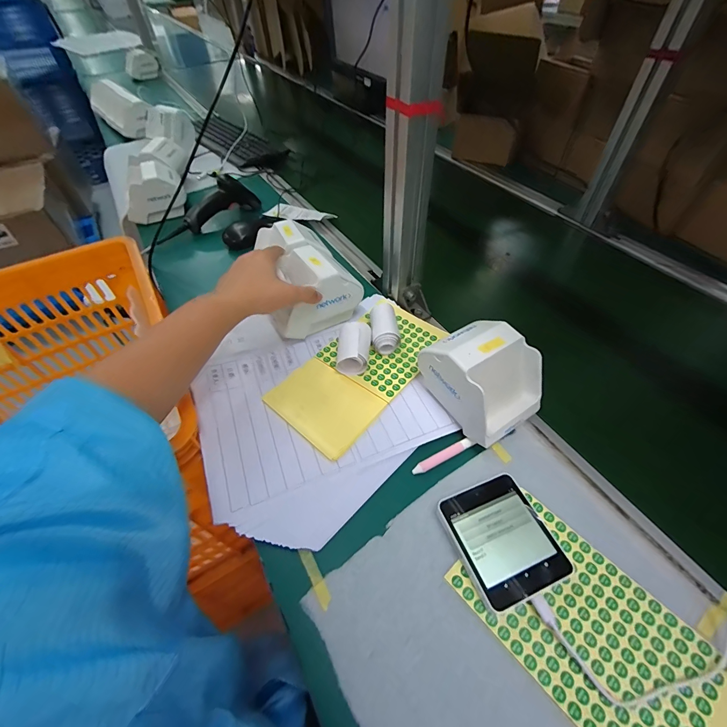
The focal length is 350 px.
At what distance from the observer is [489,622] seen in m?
0.29

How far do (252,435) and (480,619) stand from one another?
28.4 centimetres

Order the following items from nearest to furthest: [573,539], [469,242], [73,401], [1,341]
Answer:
1. [73,401]
2. [573,539]
3. [1,341]
4. [469,242]

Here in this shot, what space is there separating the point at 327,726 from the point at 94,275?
0.72 metres

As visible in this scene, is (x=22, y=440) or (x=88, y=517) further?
(x=22, y=440)

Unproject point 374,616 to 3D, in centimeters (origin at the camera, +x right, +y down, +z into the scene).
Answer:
(0.9, 21.5, 30.0)

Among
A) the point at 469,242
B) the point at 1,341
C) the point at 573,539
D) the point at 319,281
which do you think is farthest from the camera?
the point at 469,242

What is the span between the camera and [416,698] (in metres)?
0.27

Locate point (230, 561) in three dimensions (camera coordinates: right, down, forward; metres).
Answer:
(-0.240, 0.357, 0.639)

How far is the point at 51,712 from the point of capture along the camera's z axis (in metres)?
0.14

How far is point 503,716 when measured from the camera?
260mm

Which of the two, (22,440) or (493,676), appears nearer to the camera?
(22,440)

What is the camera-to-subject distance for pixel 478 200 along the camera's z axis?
0.95 metres

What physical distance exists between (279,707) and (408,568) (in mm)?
173

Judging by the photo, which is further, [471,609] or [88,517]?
[471,609]

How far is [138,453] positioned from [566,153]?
3.172ft

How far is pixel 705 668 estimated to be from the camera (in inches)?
10.60

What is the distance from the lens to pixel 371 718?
25.9 centimetres

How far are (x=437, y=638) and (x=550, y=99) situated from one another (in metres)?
1.00

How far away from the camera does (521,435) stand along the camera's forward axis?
1.301 feet

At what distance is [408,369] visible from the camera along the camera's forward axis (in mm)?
454

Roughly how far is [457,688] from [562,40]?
1065 millimetres

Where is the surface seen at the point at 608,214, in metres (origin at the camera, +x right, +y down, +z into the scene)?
(0.450, -0.274, 0.651)
